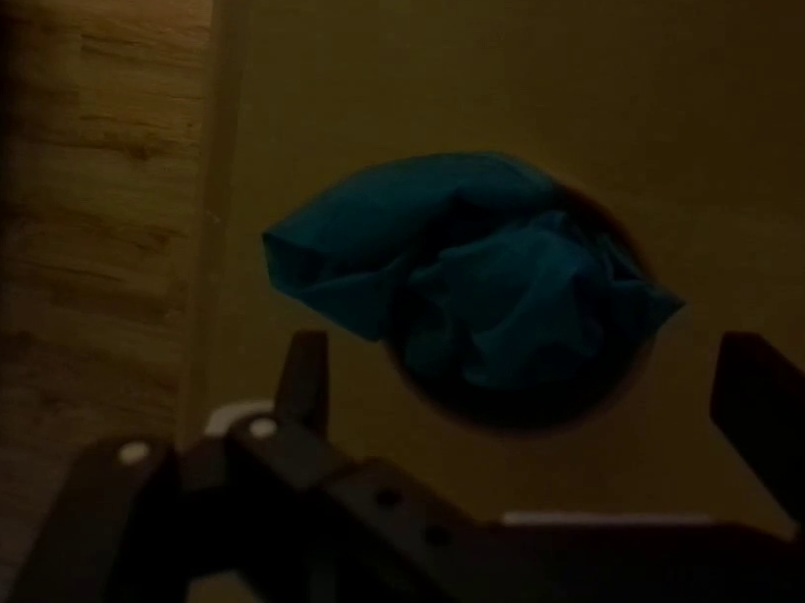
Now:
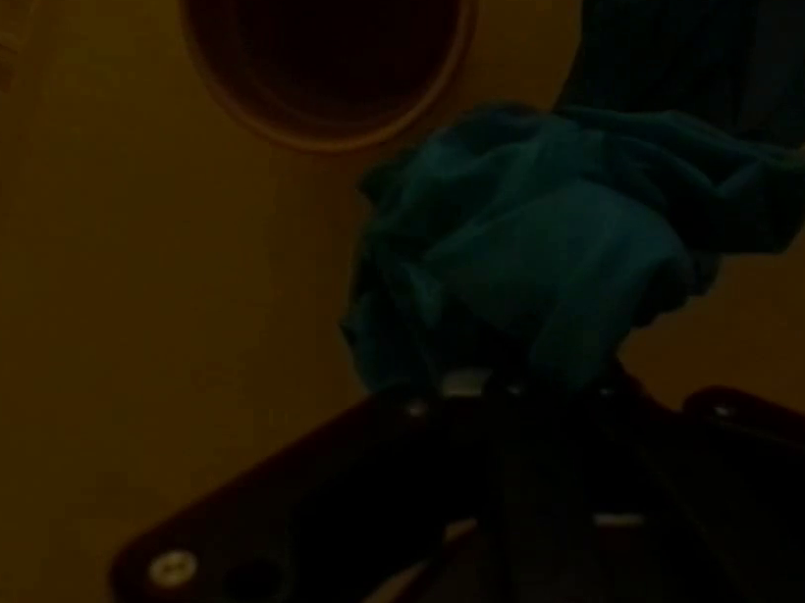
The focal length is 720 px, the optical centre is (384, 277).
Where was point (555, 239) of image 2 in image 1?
moved
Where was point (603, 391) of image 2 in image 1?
on the gripper
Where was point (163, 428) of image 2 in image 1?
out of view
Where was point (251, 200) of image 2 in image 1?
[420, 435]
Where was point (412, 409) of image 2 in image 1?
on the gripper
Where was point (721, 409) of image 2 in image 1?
on the gripper
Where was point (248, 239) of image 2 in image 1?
[425, 470]
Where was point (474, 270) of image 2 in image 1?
moved
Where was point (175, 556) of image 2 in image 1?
on the gripper
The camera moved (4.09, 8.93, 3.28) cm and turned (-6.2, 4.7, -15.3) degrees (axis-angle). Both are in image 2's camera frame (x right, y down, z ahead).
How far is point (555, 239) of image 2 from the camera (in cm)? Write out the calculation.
Same point in image 1: it moved, so can't triangulate
Depth by eye ≈ 13.1 cm
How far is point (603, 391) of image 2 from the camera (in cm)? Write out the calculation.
Same point in image 1: it moves with the camera, so can't triangulate
Depth by eye ≈ 12.7 cm
